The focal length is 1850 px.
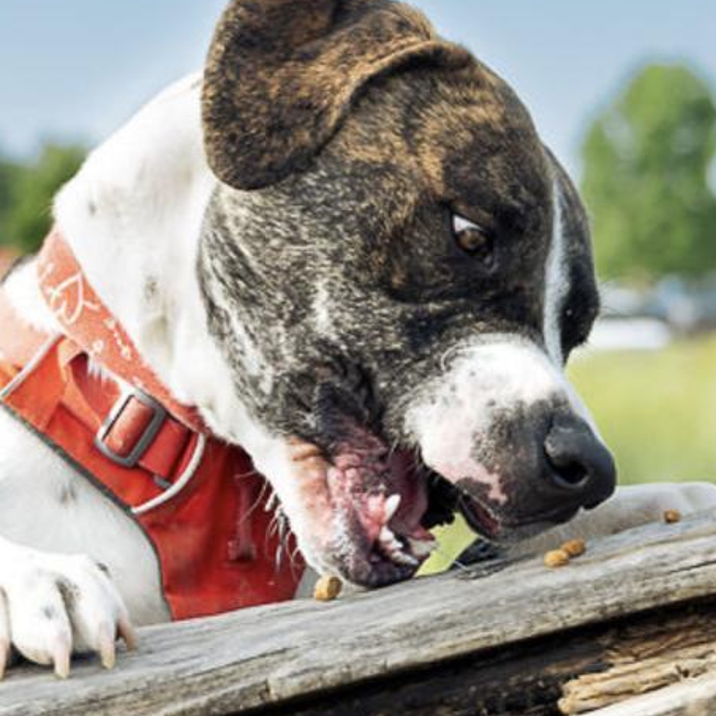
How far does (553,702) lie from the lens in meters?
2.69

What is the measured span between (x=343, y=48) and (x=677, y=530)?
3.30ft

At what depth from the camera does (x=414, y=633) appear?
2660 mm

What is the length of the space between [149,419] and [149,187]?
41 centimetres

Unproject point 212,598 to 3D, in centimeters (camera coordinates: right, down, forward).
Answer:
(-26, 42, 326)

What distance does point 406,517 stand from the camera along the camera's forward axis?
313cm

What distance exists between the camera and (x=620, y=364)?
16.5 m

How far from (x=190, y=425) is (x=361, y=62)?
696 mm

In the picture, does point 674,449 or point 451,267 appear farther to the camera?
point 674,449

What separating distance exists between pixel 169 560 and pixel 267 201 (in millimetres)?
645

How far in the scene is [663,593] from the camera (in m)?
2.72

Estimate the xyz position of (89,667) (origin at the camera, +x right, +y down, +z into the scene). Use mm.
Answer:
(-377, 434, 2610)

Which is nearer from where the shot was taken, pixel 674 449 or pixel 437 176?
pixel 437 176

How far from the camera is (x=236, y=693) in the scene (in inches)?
101

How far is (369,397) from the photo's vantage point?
3097mm

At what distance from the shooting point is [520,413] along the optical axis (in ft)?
9.57

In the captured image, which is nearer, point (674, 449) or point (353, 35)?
point (353, 35)

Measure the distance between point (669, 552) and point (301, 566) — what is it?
78cm

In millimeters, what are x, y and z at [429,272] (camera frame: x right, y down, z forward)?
(117, -141, 3054)

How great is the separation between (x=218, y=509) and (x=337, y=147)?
678 millimetres

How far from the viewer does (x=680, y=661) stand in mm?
2727
